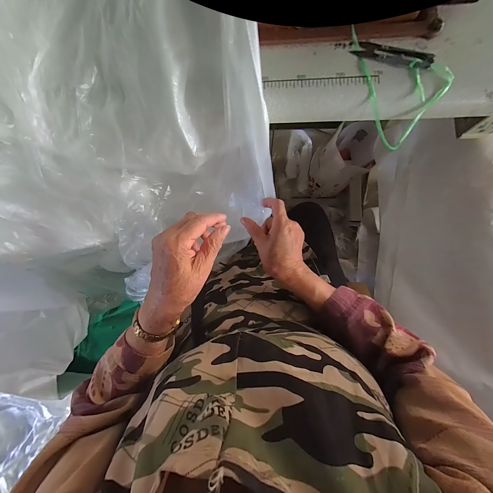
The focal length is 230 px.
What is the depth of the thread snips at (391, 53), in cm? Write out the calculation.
Edge pixels: (350, 50), (431, 65)
Actual size: about 11.0 cm
Size in the image = sqrt((431 - 350)^2 + (65 - 50)^2) = 82 px
Distance = focal length * actual size / size in the image = 230 * 11.0 / 82 = 30.9 cm
